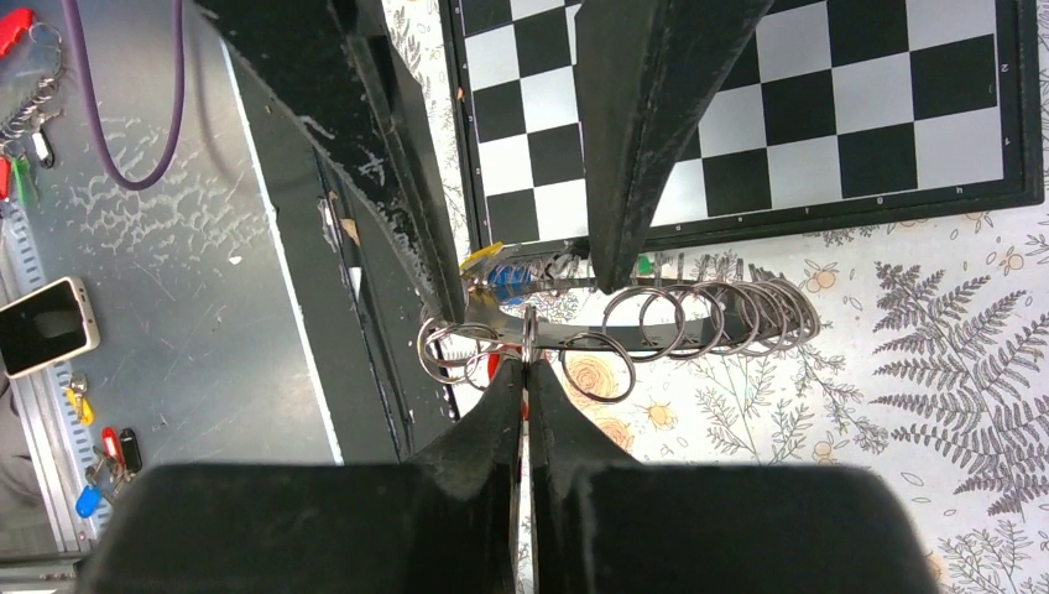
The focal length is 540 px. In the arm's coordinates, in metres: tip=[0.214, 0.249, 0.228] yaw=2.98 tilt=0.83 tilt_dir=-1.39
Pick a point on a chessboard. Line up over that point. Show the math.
Chessboard: at (869, 120)
Spot straight below the gripper: (648, 297)
Error right in the image ≈ 0.120 m
Error up in the image ≈ 0.100 m
Image right, in the arm's axes = (cos(yaw), sin(yaw)) = (cos(2.98), sin(2.98)) = (-0.987, 0.161)
Image up, in the arm's axes = (-sin(yaw), cos(yaw)) = (-0.161, -0.987)
Move = error right × image right + error up × image up = 0.120 × (-0.987, 0.161) + 0.100 × (-0.161, -0.987) = (-0.135, -0.079) m
New position = tip + move = (0.214, 0.249) + (-0.135, -0.079) = (0.079, 0.170) m
Length of the move = √((-0.135)² + (-0.079)²) = 0.156 m
Lined up to begin with (within 0.02 m)? 0.156 ≥ 0.02, so no
